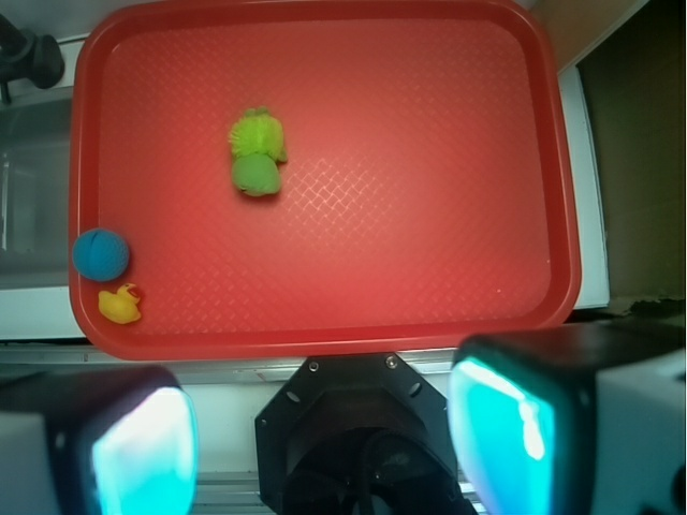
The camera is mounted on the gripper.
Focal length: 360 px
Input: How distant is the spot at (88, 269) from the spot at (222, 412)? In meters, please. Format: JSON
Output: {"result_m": 0.149}
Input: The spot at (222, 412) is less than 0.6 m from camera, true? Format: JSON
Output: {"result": true}
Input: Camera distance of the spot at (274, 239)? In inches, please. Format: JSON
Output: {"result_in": 11.1}
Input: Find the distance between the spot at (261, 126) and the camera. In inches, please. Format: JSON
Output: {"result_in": 10.2}
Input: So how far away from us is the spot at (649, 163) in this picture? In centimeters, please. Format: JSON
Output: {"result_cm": 25.4}
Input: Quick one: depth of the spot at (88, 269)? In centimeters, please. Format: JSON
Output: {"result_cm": 25.1}
